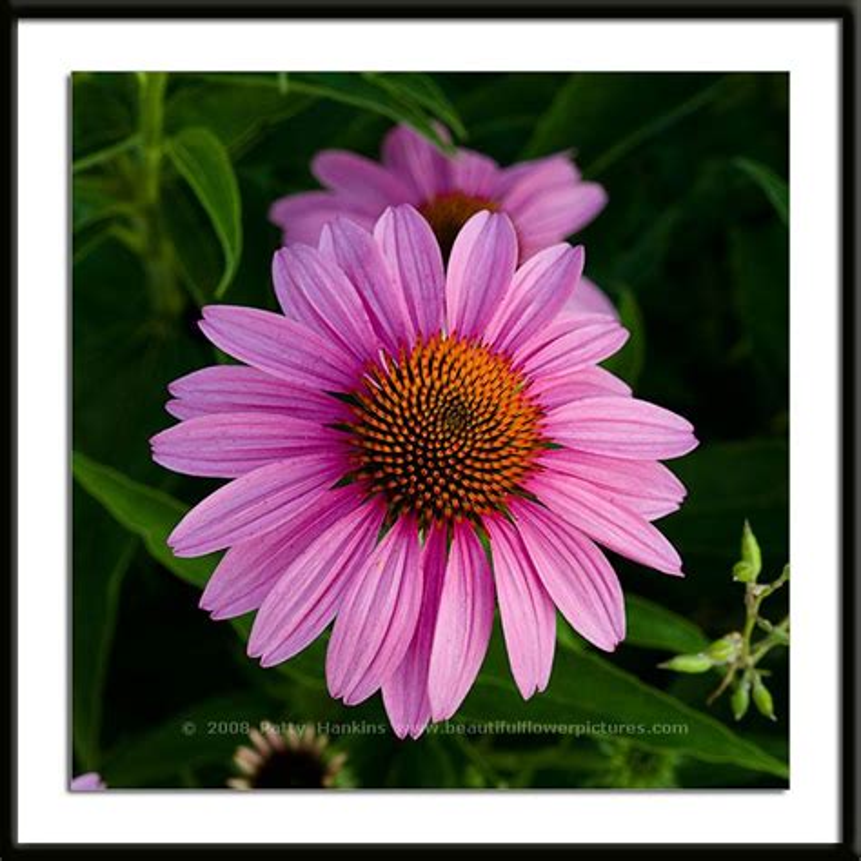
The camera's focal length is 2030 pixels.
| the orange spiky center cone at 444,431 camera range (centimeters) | 36.0 |
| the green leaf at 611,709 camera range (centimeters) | 38.8 |
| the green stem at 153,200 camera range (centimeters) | 41.7 |
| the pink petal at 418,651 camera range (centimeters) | 35.9 |
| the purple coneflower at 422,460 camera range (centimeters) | 35.9 |
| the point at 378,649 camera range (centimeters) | 35.8 |
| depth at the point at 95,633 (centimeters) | 40.6 |
